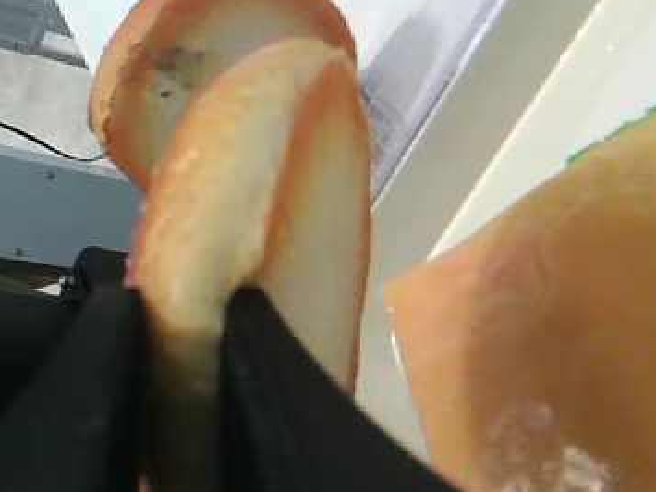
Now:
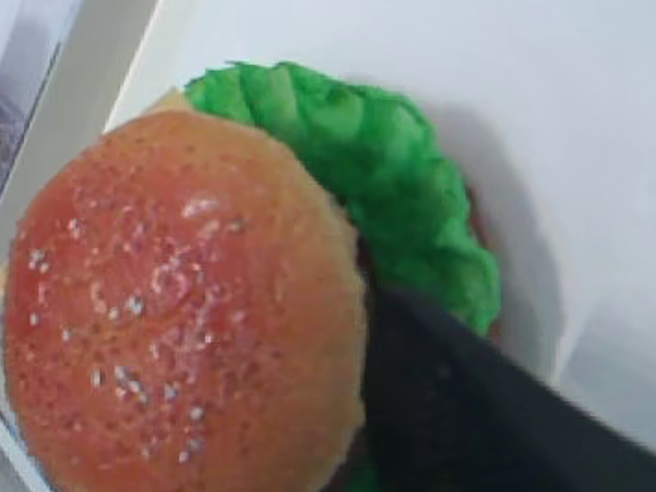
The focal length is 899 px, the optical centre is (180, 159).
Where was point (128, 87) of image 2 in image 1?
[538, 98]
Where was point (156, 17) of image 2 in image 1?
[587, 22]
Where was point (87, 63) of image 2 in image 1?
[497, 67]
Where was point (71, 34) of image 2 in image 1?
[486, 33]
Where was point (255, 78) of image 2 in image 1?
out of view
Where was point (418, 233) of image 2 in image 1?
out of view
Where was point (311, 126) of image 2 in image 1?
out of view
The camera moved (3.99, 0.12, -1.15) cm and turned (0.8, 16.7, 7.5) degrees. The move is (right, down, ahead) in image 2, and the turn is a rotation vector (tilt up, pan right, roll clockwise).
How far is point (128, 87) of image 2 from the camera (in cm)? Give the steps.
In image 1: (538, 98)
Lens distortion: small
With the camera's turn undone = (538, 98) rotated by (-0.8, -16.7, -7.5) degrees = (250, 88)
Disparity in x = 250 - 128 = 122 px
Pixels from centre = 250 - 180 = 70 px
Depth = (focal length * move right - pixels from centre * move ahead) / disparity = (899 * 3.99 - 70 * (-1.15)) / 122 = (3587.01 - (-80.5)) / 122 = 3667.51 / 122 = 30.1 cm
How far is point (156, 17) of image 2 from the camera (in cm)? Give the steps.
In image 1: (587, 22)
Lens distortion: small
With the camera's turn undone = (587, 22) rotated by (-0.8, -16.7, -7.5) degrees = (283, 14)
Disparity in x = 283 - 156 = 127 px
Pixels from centre = 283 - 180 = 103 px
Depth = (focal length * move right - pixels from centre * move ahead) / disparity = (899 * 3.99 - 103 * (-1.15)) / 127 = (3587.01 - (-118.45)) / 127 = 3705.46 / 127 = 29.2 cm
